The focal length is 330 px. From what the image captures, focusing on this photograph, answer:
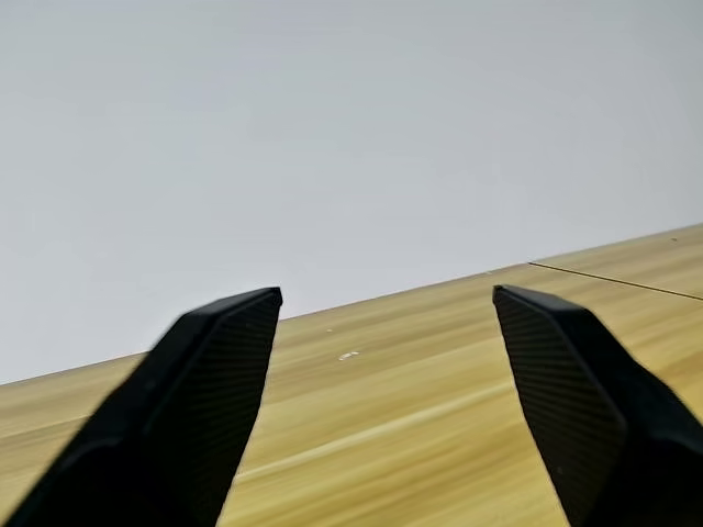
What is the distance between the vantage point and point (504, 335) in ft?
0.317

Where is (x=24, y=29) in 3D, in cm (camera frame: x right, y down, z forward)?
(-55.7, -41.8, 52.7)

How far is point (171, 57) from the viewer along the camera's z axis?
58.1cm

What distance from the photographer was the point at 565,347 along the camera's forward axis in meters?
0.063

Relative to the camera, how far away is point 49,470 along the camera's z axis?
4.1 centimetres

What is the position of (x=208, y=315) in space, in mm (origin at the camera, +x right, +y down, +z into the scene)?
(-31, 7, 69)

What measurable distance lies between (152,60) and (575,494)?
2.546ft

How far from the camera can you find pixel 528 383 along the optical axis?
0.269 feet

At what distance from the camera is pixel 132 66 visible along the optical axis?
1.879 ft

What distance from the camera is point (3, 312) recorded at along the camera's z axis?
2.016ft

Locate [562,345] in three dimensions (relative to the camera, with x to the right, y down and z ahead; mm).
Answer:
(39, 13, 64)

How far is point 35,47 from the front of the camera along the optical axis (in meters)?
0.537

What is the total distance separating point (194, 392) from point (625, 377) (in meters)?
0.074

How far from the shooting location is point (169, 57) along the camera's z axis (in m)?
0.581

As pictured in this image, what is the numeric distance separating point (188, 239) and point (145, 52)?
327 mm

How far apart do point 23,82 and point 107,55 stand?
0.148 metres
